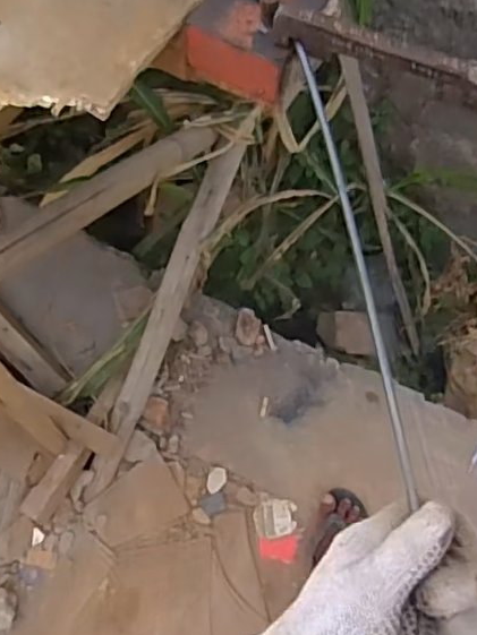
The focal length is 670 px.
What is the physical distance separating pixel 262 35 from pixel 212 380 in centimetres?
100.9

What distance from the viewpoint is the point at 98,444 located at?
4.341ft

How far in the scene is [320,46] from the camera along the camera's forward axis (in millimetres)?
507

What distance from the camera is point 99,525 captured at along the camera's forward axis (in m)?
1.367

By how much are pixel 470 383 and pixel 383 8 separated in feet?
3.304

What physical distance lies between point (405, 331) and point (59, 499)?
1045 mm

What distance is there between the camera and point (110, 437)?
1327 mm

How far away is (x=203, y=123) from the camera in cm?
118.5

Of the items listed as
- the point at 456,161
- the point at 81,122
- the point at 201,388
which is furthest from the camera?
the point at 81,122

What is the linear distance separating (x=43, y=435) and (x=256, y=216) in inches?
28.59

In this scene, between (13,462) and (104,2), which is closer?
(104,2)

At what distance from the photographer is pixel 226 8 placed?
542 mm

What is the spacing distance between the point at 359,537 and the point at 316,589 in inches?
1.65

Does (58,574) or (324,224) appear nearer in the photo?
(58,574)

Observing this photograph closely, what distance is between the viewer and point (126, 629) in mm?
1302

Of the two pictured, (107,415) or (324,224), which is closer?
(107,415)

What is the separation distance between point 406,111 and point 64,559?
1.278 metres

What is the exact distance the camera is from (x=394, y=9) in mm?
1411

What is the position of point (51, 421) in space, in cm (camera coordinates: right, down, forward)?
(-36.5, 20.2, 130.7)

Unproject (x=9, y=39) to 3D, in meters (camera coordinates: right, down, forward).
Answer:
(-0.189, -0.230, 0.533)

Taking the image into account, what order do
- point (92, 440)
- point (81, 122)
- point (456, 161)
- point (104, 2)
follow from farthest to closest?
point (81, 122) > point (456, 161) > point (92, 440) > point (104, 2)

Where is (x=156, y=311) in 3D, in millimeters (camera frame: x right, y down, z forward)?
(-160, -12, 1309)

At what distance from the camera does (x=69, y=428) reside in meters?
1.326
